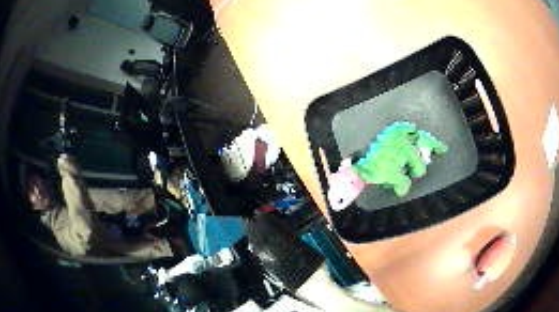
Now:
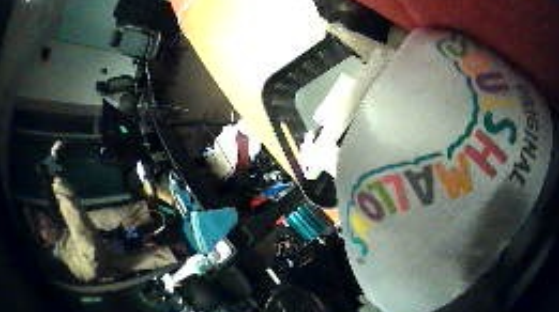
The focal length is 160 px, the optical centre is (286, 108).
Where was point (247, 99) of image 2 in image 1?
[283, 113]
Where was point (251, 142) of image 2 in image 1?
[269, 149]
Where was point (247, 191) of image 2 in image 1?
[256, 197]
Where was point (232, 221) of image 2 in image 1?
[242, 232]
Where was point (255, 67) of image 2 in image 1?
[293, 79]
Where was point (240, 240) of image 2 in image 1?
[245, 250]
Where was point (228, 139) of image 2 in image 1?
[246, 143]
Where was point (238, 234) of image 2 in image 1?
[245, 244]
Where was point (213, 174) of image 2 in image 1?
[225, 174]
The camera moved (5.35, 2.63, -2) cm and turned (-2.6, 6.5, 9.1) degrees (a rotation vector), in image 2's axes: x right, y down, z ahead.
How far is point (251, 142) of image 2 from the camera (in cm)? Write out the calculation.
In image 1: (269, 149)
Lens distortion: small
Without the rotation = (269, 149) rotated by (2.6, -6.5, -9.1) degrees = (257, 146)
Parallax in x = 257 − 251 = 6 px, too small to triangulate
Estimated depth ≈ 111.3 cm
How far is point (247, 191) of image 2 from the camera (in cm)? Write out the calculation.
In image 1: (256, 197)
Lens distortion: too large to triangulate
Estimated depth ≈ 109.7 cm
